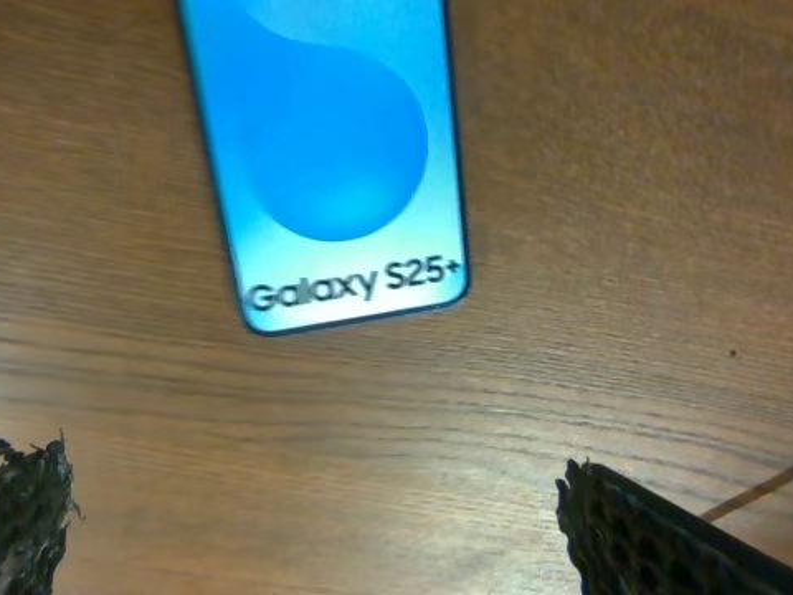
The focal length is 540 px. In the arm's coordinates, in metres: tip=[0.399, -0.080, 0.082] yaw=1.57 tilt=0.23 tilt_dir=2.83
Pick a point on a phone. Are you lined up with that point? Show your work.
Phone: pixel (322, 73)
Spot straight below the gripper: (305, 338)
Offset right in the image ≈ 0.005 m
Offset up in the image ≈ 0.082 m
Image right, in the arm's axes = (cos(yaw), sin(yaw)) = (cos(1.57), sin(1.57)) = (0.001, 1.000)
Image up, in the arm's axes = (-sin(yaw), cos(yaw)) = (-1.000, 0.001)
Move = offset right * image right + offset up * image up = 0.005 * (0.001, 1.000) + 0.082 * (-1.000, 0.001) = (-0.082, 0.005) m
Goal = tip + move = (0.399, -0.080) + (-0.082, 0.005) = (0.317, -0.075) m
Length of the move = sqrt((-0.082)^2 + 0.005^2) = 0.082 m
Lined up (within 0.02 m)? 0.082 >= 0.02, so no
